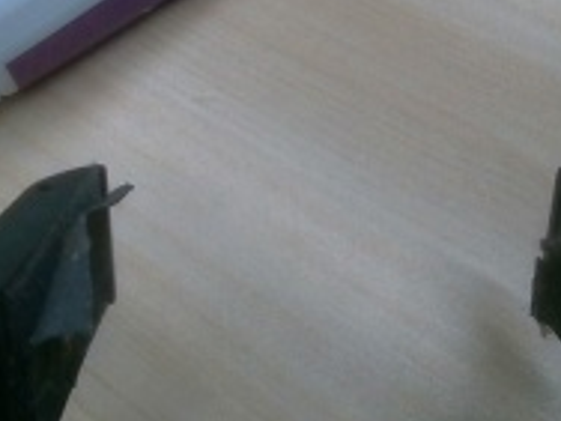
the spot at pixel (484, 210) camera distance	13.1 centimetres.
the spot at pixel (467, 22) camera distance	14.8 centimetres.
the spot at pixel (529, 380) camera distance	11.9 centimetres.
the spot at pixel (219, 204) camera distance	13.3 centimetres.
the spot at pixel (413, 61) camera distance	14.4 centimetres.
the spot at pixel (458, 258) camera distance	12.8 centimetres.
